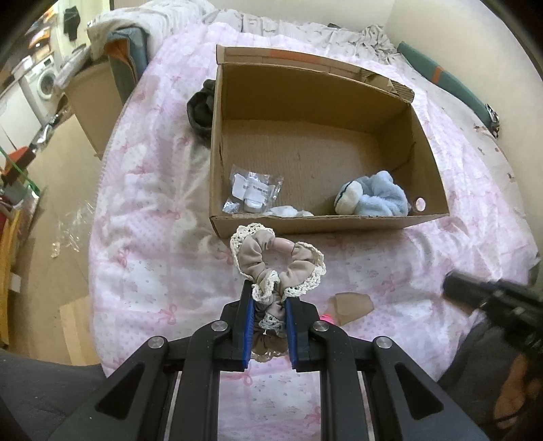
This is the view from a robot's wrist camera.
### How far is pixel (290, 118) from me, looking through this camera?
Pixel (290, 118) sits about 279 mm away.

### please estimate depth for pixel (345, 284)
About 220 mm from the camera.

### Depth reading at pixel (228, 354)?
Somewhere near 65 mm.

### Distance of pixel (121, 186) from the lens?
The depth is 238 mm.

### Which is nearer to us in this shot, pixel (234, 116) or pixel (357, 336)?
Pixel (357, 336), it seems.

### What distance separates pixel (319, 141) from the camera?
The camera is 288 mm from pixel (319, 141).

### How far is pixel (234, 116) located from pixel (345, 284)?
Best guess: 265 mm.

